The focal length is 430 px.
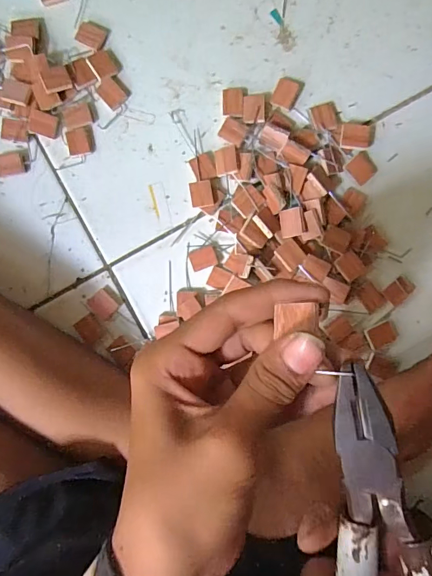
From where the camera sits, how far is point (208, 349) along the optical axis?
20.2cm

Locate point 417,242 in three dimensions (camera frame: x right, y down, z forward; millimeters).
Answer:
(183, -42, 395)

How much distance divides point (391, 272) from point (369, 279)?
0.069ft

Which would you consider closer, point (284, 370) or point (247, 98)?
point (284, 370)

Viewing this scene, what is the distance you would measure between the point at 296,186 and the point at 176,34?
0.175 m

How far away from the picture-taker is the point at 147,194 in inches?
15.38

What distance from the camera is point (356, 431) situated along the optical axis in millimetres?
184

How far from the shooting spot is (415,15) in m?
0.386

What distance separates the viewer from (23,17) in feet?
1.259

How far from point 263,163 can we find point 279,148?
1.9 centimetres

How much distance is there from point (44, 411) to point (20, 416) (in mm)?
17

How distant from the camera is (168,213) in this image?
1.283ft

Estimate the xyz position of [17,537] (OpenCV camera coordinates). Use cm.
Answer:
(-13.9, 17.5, 30.2)

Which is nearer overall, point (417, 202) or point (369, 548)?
point (369, 548)

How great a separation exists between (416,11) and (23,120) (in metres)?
0.364

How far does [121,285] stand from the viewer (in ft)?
1.289

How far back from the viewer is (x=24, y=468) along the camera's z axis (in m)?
0.315

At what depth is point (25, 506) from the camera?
31.0cm

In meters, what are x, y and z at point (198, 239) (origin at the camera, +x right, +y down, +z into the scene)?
(-0.016, -0.045, 0.391)

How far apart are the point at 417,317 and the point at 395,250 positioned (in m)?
0.064

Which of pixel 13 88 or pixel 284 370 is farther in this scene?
pixel 13 88
